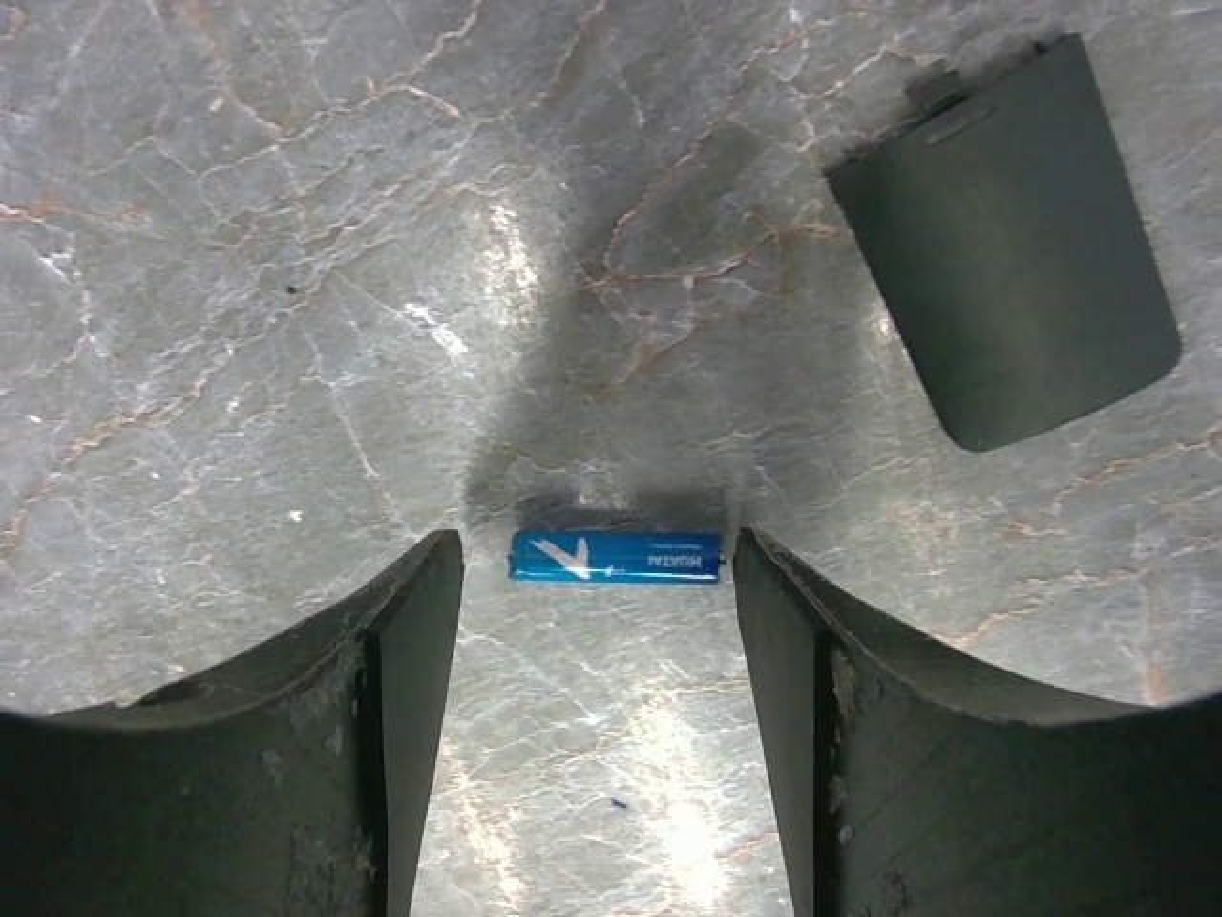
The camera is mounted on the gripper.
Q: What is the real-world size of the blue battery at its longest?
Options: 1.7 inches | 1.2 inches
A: 1.7 inches
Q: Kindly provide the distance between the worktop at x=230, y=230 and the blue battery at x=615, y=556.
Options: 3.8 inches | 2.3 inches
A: 3.8 inches
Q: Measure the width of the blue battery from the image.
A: 0.4 inches
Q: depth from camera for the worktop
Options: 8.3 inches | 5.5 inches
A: 5.5 inches
